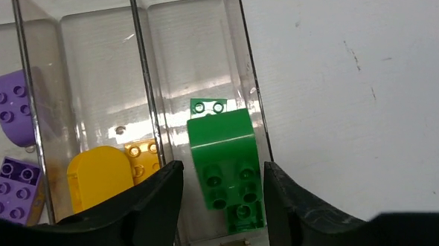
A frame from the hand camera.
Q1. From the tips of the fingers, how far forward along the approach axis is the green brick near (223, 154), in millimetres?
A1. 7 mm.

